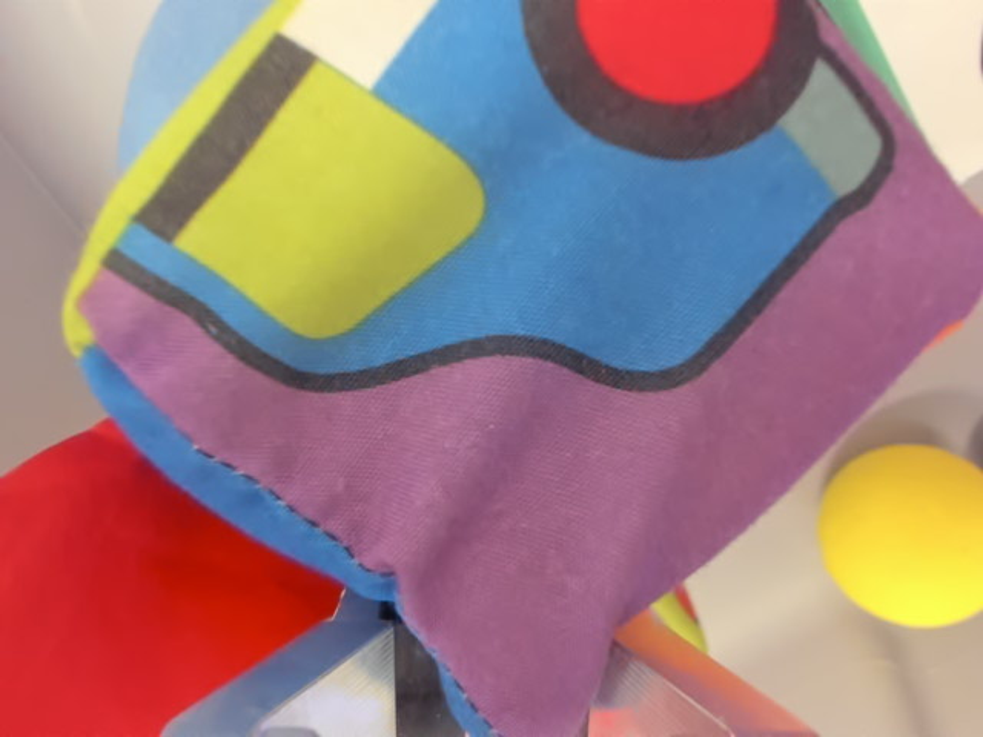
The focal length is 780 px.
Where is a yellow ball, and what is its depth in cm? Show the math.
Pixel: (903, 533)
Opposite edges: (900, 446), (900, 624)
Size in pixels = 624 - 446 = 178 px
True size ≈ 6.0 cm
Distance from the camera = focal length * true size / size in pixels = 780 * 6.0 / 178 = 26.3 cm
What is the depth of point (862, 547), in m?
0.261
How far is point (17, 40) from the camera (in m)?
0.254
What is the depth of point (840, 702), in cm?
32.0
